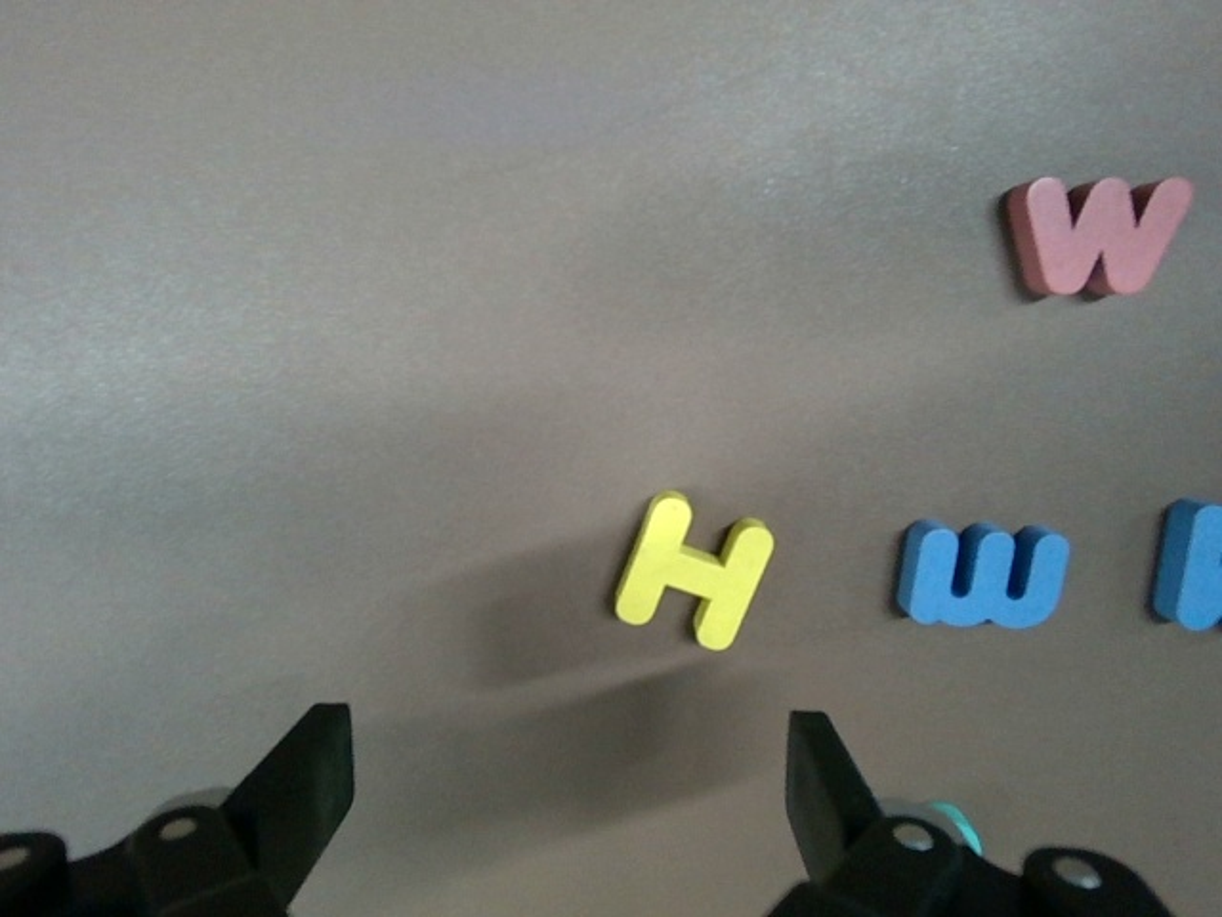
Please report the distance between the lens and the pink letter at 1110,249. Measure in cm. Tell me briefly. -> Looks like 15.8 centimeters.
need width of the pink letter at 1110,249
Measure in cm. Tell me briefly. -> 2.4 centimeters, roughly.
wondering how long the pink letter at 1110,249 is
Measure in cm. Tell me briefly. -> Around 3.3 centimeters long.
